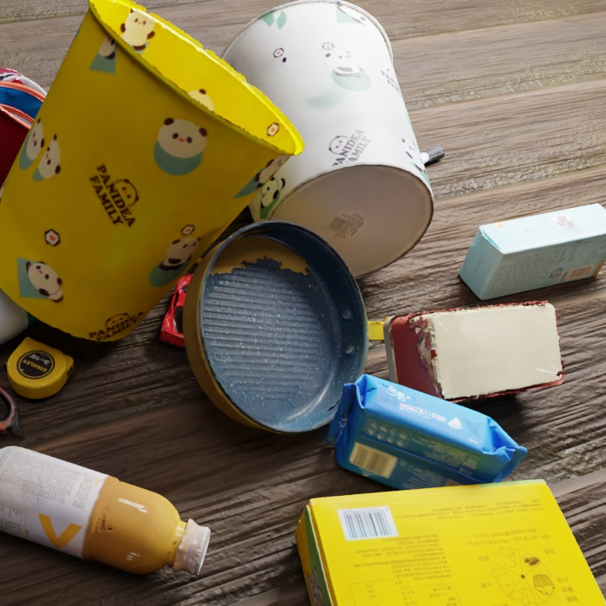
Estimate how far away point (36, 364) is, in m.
0.730
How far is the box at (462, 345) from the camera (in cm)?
73.1
